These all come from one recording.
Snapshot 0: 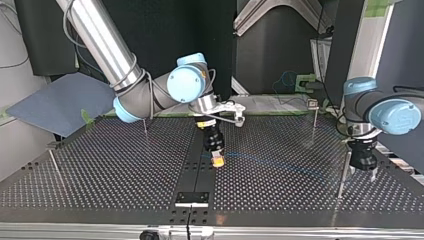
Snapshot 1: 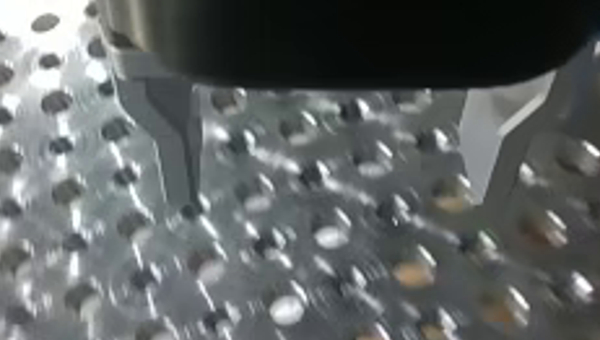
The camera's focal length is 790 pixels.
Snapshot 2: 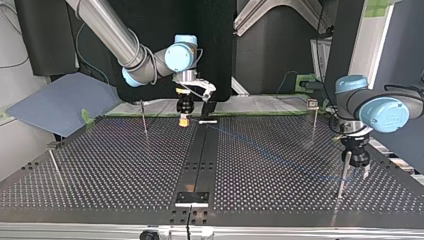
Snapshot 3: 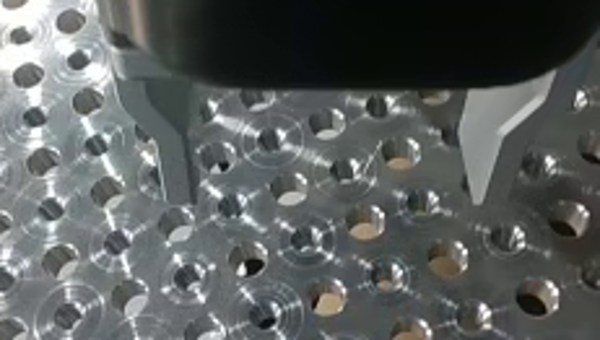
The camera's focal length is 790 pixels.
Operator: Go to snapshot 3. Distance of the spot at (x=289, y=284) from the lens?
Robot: The camera is separated from the spot at (x=289, y=284) by 179 mm.
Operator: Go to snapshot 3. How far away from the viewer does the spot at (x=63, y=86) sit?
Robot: The camera depth at the spot at (x=63, y=86) is 210 mm.
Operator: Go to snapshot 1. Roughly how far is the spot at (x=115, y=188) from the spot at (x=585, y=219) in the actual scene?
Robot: As the crow flies, the spot at (x=115, y=188) to the spot at (x=585, y=219) is 107 mm.
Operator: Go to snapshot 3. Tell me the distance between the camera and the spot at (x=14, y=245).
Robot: The camera depth at the spot at (x=14, y=245) is 190 mm.
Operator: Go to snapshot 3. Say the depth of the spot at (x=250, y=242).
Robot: In camera coordinates, the spot at (x=250, y=242) has a depth of 185 mm.
